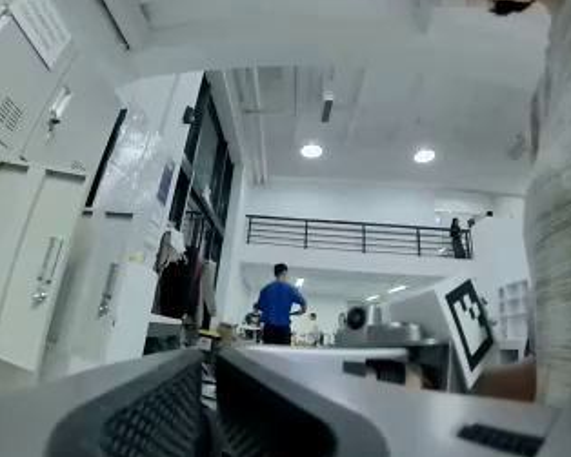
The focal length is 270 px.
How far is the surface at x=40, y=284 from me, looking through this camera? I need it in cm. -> ~36.9 cm
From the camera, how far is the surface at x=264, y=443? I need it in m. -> ~0.081 m
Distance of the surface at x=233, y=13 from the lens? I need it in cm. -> ~148.8 cm
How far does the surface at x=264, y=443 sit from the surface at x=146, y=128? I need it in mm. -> ~1312 mm
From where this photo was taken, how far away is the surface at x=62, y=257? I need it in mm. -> ~393 mm
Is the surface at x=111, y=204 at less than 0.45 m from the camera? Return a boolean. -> false
